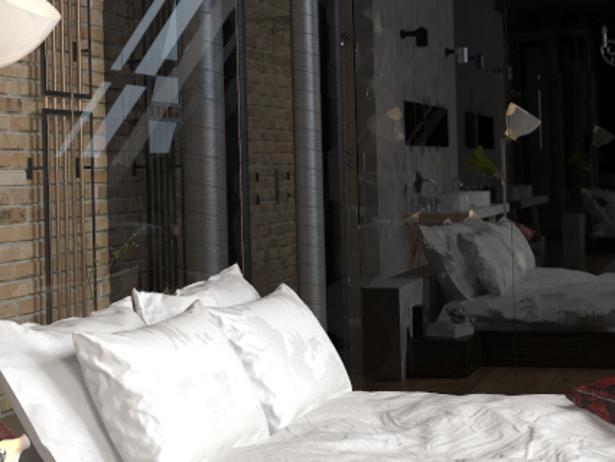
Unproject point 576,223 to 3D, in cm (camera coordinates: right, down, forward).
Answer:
(119, -4, 566)

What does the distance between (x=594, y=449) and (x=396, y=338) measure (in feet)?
8.36

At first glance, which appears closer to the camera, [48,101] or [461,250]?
[48,101]

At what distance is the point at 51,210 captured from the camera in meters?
3.70

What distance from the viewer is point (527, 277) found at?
18.8 ft

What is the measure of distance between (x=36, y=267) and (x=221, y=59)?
162cm

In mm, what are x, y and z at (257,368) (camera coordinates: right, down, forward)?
(-144, 395, 3726)

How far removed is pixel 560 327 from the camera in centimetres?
570

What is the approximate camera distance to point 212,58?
4895 millimetres

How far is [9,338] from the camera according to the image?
299cm

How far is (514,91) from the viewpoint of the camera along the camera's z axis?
571cm

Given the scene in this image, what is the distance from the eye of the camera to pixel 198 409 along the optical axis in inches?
123

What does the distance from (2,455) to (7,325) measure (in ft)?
2.09

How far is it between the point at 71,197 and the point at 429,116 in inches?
95.2

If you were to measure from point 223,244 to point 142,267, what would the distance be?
0.74 metres

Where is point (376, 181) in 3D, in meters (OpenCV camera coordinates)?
(0.32, -0.23, 5.92)

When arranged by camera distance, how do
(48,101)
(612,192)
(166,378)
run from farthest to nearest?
(612,192) → (48,101) → (166,378)

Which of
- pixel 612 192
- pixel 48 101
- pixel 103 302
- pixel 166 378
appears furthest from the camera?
pixel 612 192

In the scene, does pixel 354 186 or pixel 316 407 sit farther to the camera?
pixel 354 186

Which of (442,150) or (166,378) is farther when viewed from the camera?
(442,150)

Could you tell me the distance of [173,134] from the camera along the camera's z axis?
4.54 meters

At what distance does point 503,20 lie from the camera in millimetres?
5708

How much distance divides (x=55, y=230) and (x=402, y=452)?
3.86 feet
